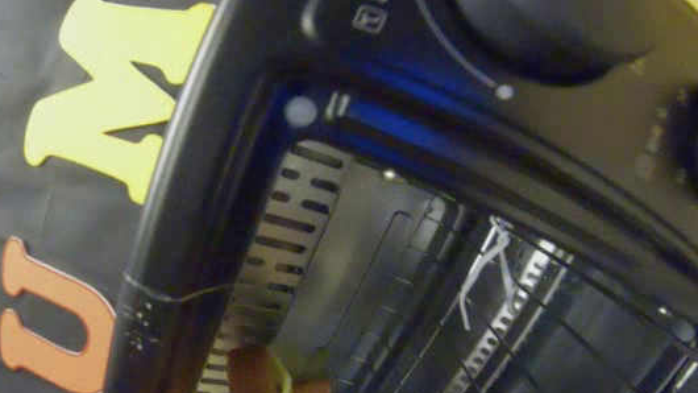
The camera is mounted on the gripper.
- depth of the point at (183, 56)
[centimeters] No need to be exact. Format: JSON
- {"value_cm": 56}
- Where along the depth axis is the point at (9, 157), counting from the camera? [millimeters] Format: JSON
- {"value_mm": 563}
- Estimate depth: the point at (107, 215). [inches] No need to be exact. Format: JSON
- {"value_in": 23}
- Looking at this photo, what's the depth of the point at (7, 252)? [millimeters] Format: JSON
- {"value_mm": 564}
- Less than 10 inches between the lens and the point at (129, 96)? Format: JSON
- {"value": false}
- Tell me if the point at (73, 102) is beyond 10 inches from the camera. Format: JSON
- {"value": true}
